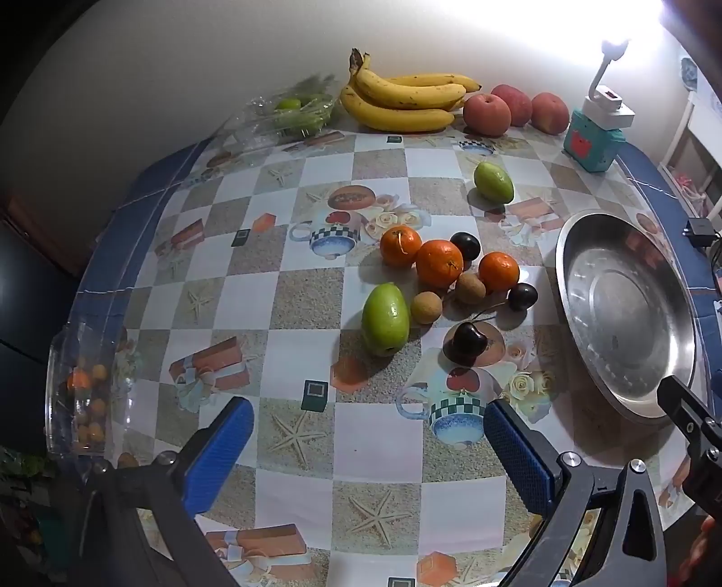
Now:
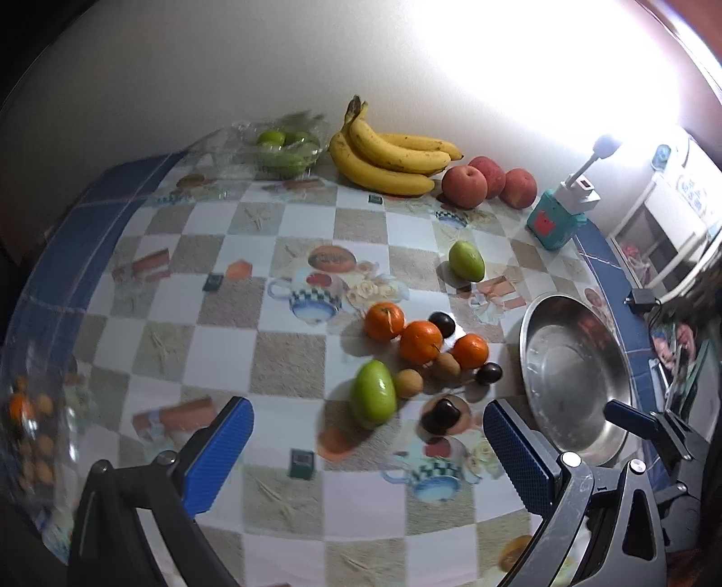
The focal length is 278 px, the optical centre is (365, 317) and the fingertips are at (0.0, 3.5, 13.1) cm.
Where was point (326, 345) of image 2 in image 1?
[343, 276]
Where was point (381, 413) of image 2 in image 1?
[390, 337]
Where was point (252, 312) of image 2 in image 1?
[274, 256]
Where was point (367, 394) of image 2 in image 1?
[375, 318]
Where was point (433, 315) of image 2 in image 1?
[455, 236]
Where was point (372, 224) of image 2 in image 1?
[390, 161]
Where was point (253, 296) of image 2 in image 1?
[276, 242]
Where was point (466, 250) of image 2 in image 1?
[490, 170]
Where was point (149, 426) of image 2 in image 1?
[183, 372]
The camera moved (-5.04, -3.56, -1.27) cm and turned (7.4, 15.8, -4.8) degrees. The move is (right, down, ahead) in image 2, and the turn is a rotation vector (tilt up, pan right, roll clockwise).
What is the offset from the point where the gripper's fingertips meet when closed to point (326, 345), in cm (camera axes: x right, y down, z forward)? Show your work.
Same point in image 1: (343, 276)
Lens distortion: small
With the camera's turn undone = (343, 276) rotated by (-7.4, -15.8, 4.8) degrees = (265, 306)
Shift in x = 265 - 326 = -61 px
Pixels from centre = 265 - 365 = -100 px
Depth = (focal length · move right - pixels from centre · move ahead) / shift = (278 · (-5.04) - (-100) · (-1.27)) / (-61) = (-1401.12 - 127) / (-61) = -1528.12 / (-61) = 25.1 cm
Right of the camera = (x - centre x) · depth / focal length = (326 - 365) · 25.1 / 278 = -3.5 cm
Down from the camera = (y - centre y) · depth / focal length = (345 - 317) · 25.1 / 278 = 2.5 cm
From the fingertips = (right, down, depth) - fingertips = (-3.5, 2.5, 25.1) - (0.0, 3.5, 13.1) = (-3.5, -1.0, 12.0) cm
Would closing now pinch that exact spot? no
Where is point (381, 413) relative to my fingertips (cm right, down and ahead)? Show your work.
Same point in image 1: (390, 337)
Lens distortion: small
With the camera's turn undone = (390, 337) rotated by (-7.4, -15.8, 4.8) degrees = (309, 373)
Shift in x = 309 - 381 = -72 px
Pixels from centre = 309 - 365 = -56 px
Depth = (focal length · move right - pixels from centre · move ahead) / shift = (278 · (-5.04) - (-56) · (-1.27)) / (-72) = (-1401.12 - 71.12) / (-72) = -1472.24 / (-72) = 20.4 cm
Right of the camera ≈ 1.2 cm
Down from the camera ≈ 7.3 cm
From the fingertips = (right, down, depth) - fingertips = (1.2, 7.3, 20.4) - (0.0, 3.5, 13.1) = (1.2, 3.8, 7.3) cm
Would closing now pinch that exact spot? no
